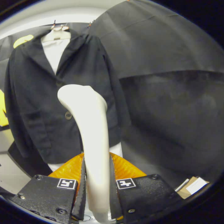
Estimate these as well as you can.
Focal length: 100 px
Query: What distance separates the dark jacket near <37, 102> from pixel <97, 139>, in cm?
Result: 27.6 centimetres
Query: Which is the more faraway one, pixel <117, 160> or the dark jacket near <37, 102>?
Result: The dark jacket near <37, 102>
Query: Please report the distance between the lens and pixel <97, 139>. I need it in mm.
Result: 112 millimetres
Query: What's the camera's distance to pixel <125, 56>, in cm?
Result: 44.8 centimetres
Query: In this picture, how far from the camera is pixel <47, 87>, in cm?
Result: 26.6 centimetres
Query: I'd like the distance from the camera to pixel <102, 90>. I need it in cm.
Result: 35.5 centimetres
